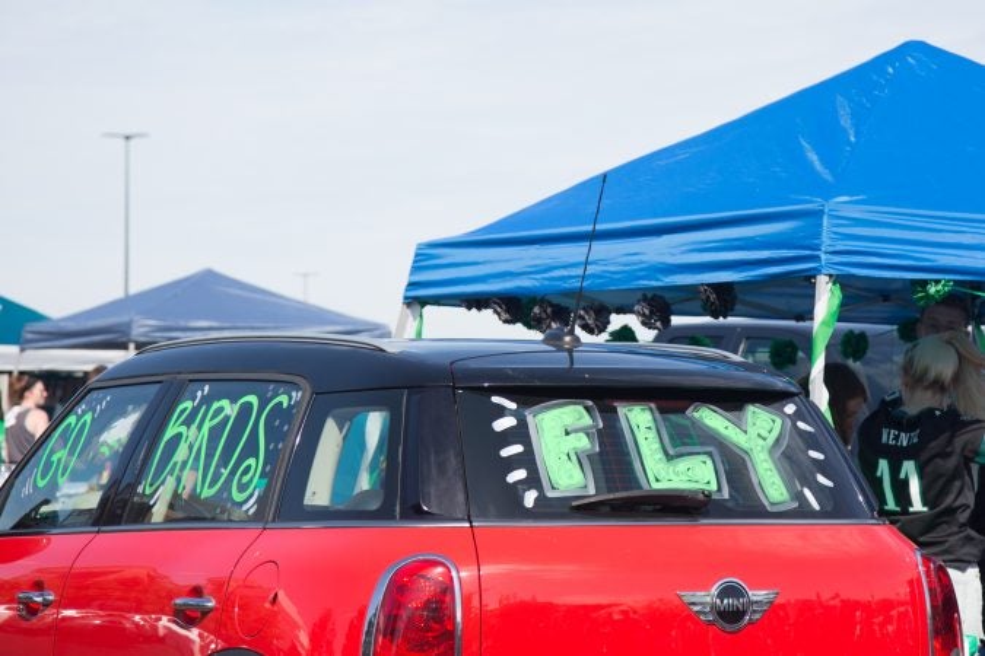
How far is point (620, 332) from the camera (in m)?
11.750
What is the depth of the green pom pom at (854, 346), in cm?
1146.1
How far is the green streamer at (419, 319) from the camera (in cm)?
1093.0
